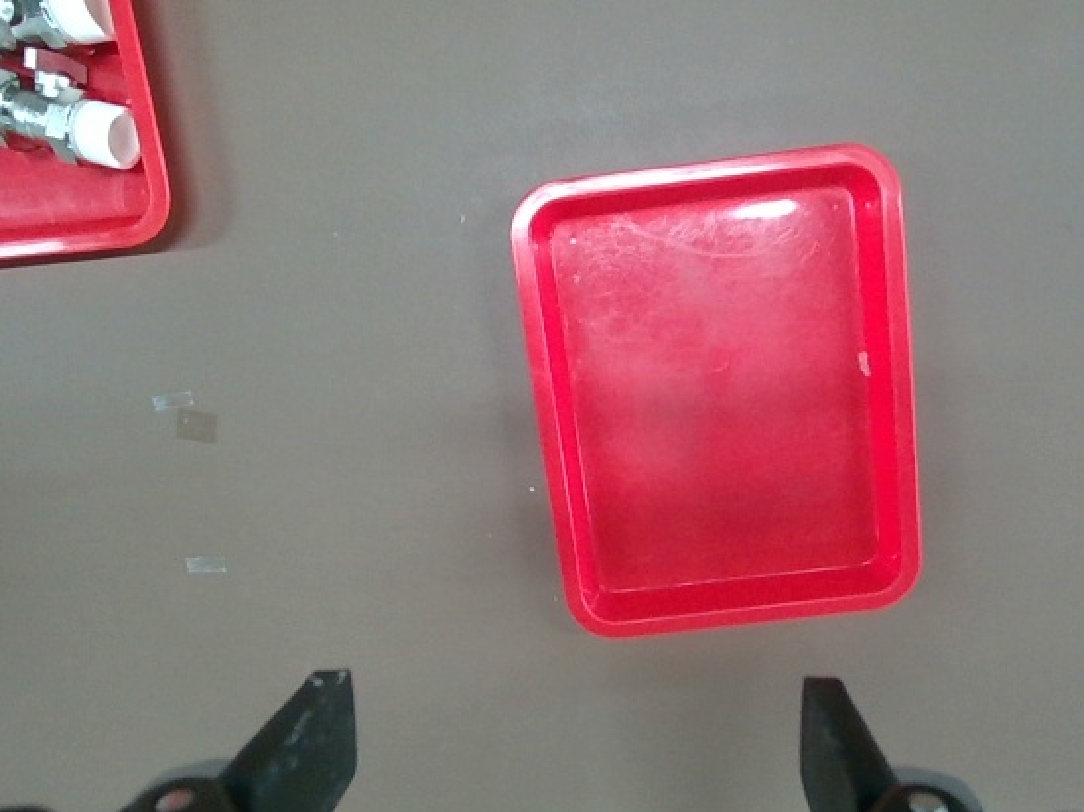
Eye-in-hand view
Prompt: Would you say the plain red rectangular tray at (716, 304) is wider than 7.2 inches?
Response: Yep

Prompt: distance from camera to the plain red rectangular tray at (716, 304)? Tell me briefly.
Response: About 21.7 inches from the camera.

